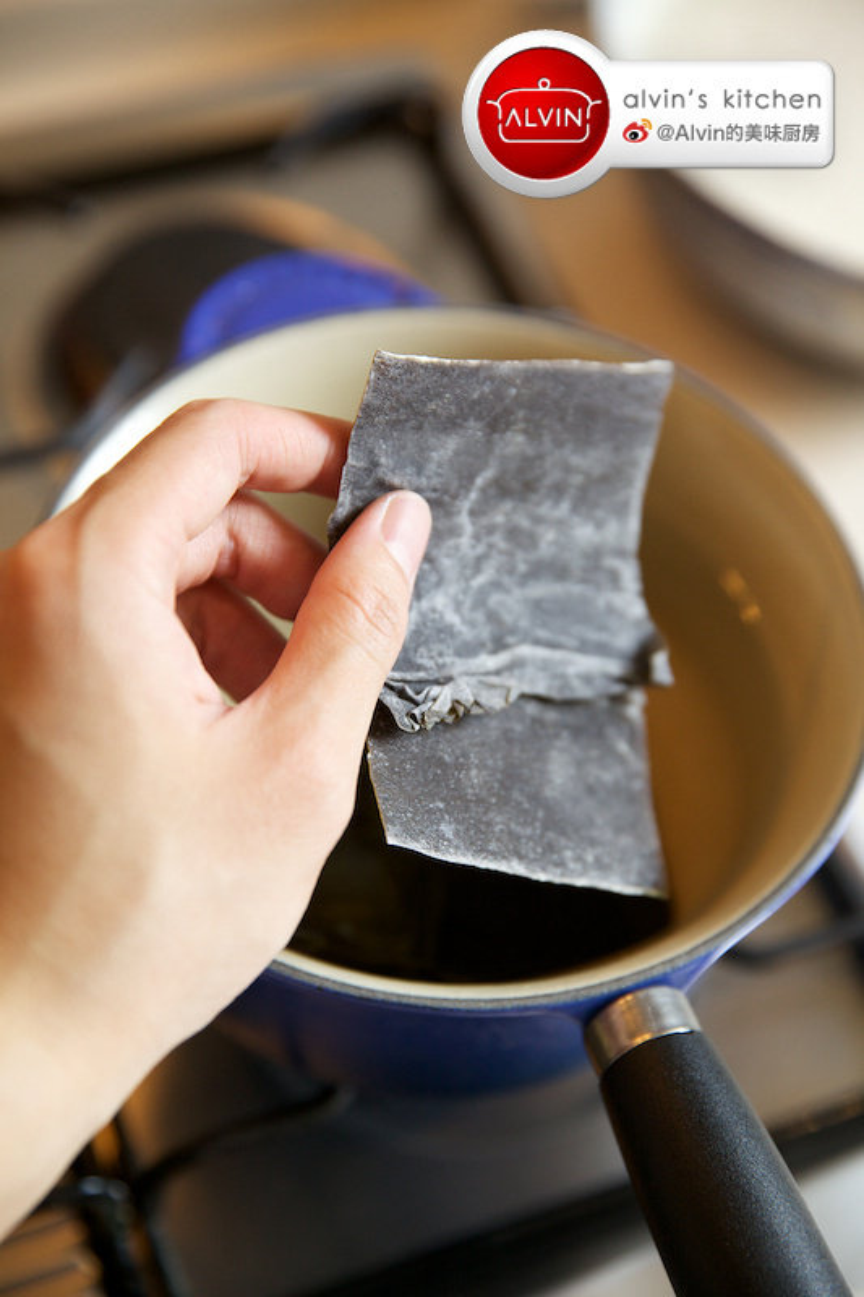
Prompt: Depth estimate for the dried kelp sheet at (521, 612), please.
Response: 49.3 centimetres

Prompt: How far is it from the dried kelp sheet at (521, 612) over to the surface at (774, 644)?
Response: 6.8 centimetres

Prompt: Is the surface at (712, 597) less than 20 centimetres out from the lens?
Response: No

